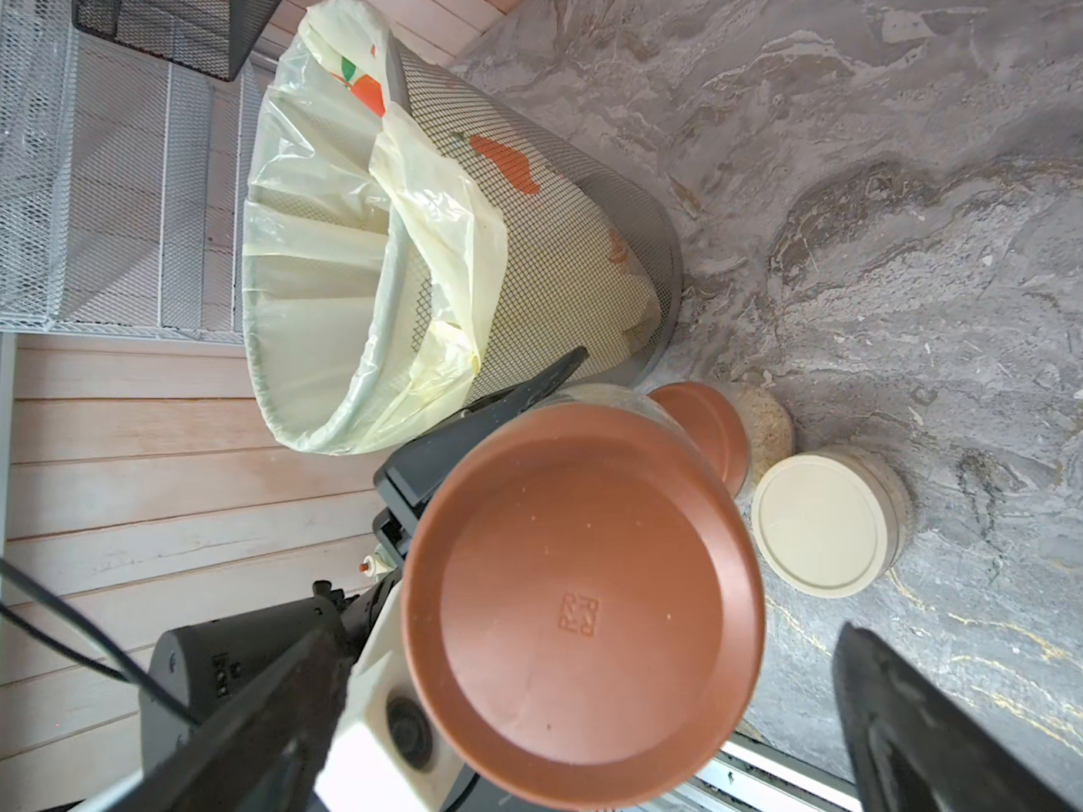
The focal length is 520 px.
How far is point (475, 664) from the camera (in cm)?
11.1
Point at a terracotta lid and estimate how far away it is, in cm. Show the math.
Location: (585, 629)
Endpoints: (425, 703), (740, 517)
Apparent size = sqrt((740 - 425)^2 + (703 - 517)^2) = 366 px
Actual size ≈ 7.5 cm
Distance = focal length * actual size / apparent size = 520 * 7.5 / 366 = 10.7 cm
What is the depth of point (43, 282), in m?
0.519
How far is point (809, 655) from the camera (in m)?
0.386
